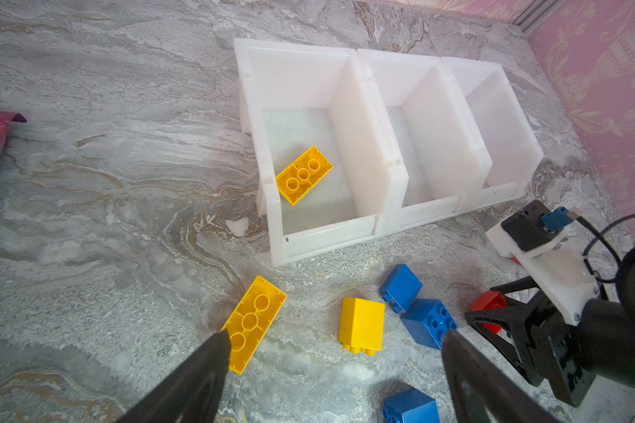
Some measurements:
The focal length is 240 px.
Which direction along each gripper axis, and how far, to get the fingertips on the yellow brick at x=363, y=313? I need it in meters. It's 0.027 meters right, 0.094 meters down and 0.095 meters forward.
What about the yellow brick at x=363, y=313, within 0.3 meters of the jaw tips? Yes
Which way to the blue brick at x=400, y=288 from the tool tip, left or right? right
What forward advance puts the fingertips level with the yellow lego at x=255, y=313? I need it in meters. 0.082 meters.
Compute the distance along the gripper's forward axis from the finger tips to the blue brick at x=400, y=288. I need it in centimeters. 13.3 centimeters.
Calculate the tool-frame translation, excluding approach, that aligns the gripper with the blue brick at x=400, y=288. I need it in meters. Aligning the claw with the blue brick at x=400, y=288 in the gripper's frame takes 0.073 meters right and 0.103 meters down.
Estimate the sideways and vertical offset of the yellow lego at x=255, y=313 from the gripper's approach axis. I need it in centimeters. The in-plane displacement from the gripper axis to the yellow lego at x=255, y=313 amounts to 6.7 centimeters left and 7.7 centimeters down.
